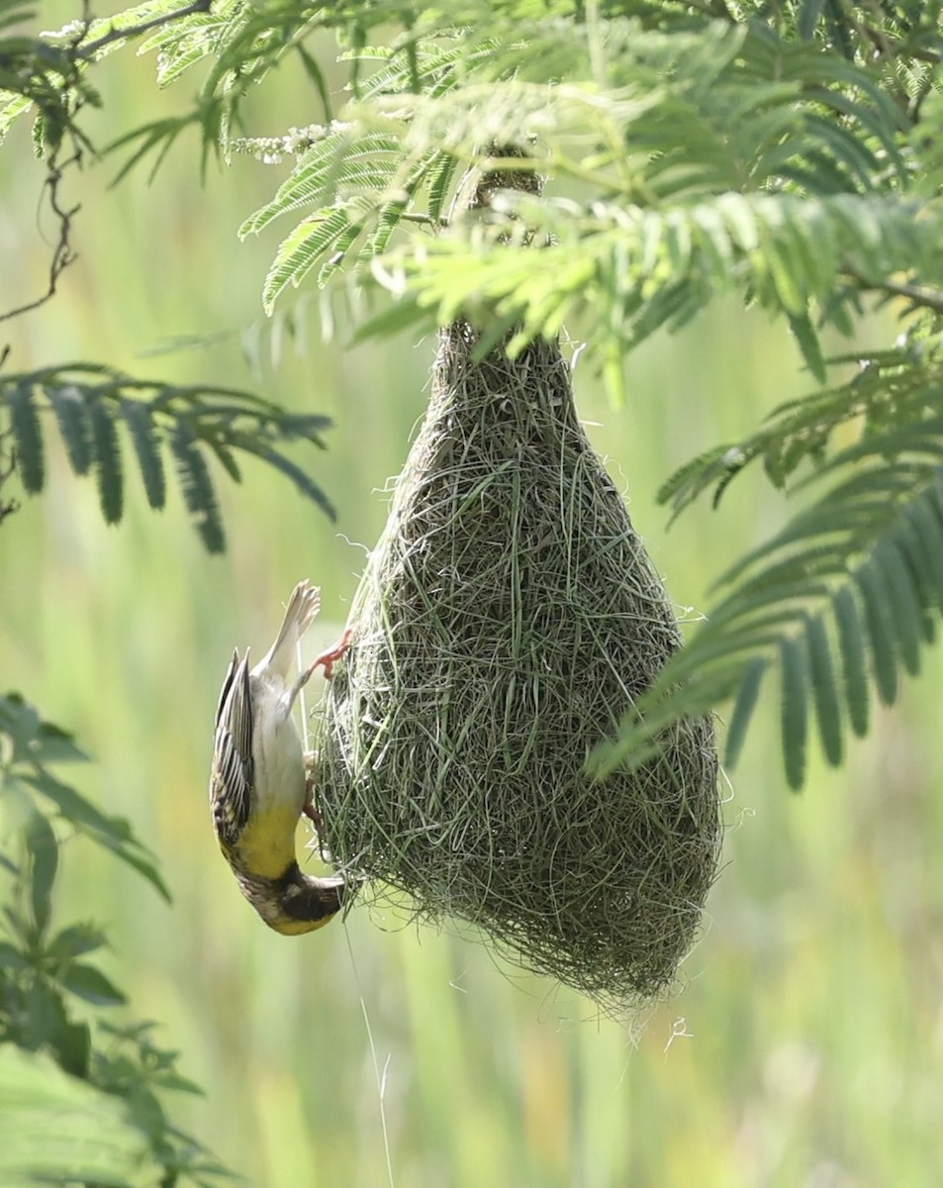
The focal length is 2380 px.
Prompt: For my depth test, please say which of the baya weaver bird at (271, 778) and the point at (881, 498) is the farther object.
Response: The baya weaver bird at (271, 778).

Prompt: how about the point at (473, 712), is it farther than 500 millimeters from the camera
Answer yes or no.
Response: Yes.

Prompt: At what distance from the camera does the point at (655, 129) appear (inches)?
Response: 22.4 inches.

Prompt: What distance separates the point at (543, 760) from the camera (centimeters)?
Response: 78.7 centimeters.

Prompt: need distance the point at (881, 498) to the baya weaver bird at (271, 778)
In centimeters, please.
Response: 37.8 centimeters.

